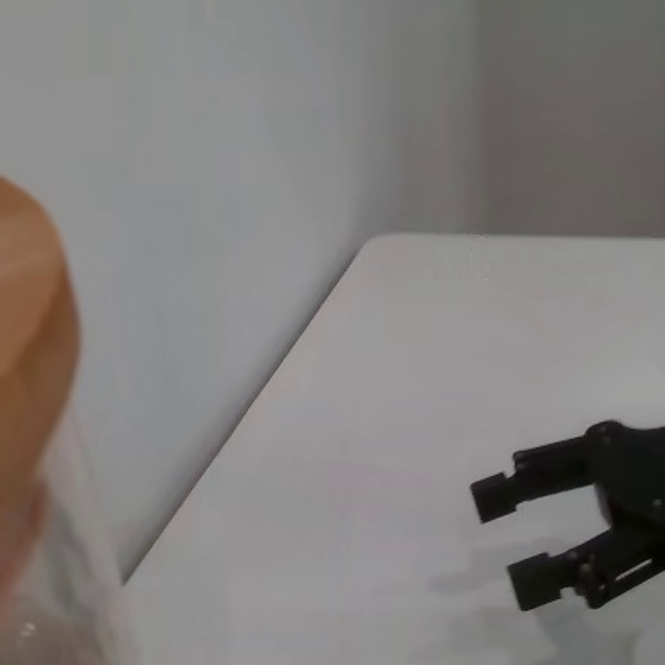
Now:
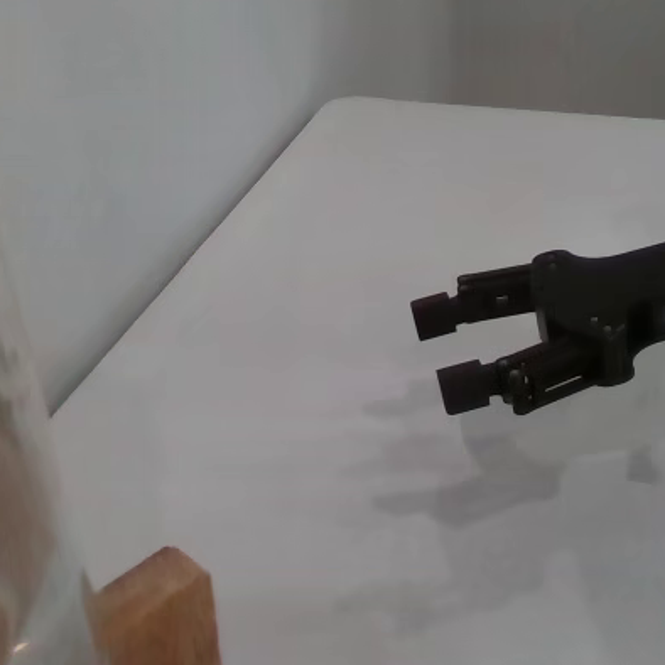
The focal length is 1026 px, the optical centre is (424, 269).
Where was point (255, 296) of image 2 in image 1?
[310, 465]
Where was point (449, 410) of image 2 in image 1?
[523, 607]
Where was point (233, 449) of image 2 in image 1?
[303, 638]
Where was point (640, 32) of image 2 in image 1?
[659, 142]
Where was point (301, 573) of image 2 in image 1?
out of view
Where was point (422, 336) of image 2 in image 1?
[483, 519]
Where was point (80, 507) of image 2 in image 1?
out of view
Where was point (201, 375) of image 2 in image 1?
[265, 557]
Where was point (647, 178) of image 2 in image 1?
out of view
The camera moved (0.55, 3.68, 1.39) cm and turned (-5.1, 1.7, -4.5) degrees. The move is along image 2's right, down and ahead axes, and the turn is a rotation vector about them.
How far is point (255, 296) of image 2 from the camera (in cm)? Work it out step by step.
Same point in image 1: (310, 465)
Lens distortion: small
Corrected for the turn = (310, 465) rotated by (5.1, -1.7, 4.5) degrees = (269, 362)
Shift in y = 362 - 296 = 66 px
Pixels from centre = 362 - 269 = 93 px
Depth = (focal length · move down - pixels from centre · move ahead) / shift = (1026 · 3.68 - 93 · 1.39) / 66 = (3775.68 - 129.27) / 66 = 3646.41 / 66 = 55.2 cm
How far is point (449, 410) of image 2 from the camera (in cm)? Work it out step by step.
Same point in image 1: (523, 607)
Lens distortion: small
Corrected for the turn = (523, 607) rotated by (5.1, -1.7, 4.5) degrees = (468, 513)
Shift in y = 513 - 410 = 103 px
Pixels from centre = 513 - 269 = 244 px
Depth = (focal length · move down - pixels from centre · move ahead) / shift = (1026 · 3.68 - 244 · 1.39) / 103 = (3775.68 - 339.16) / 103 = 3436.52 / 103 = 33.4 cm
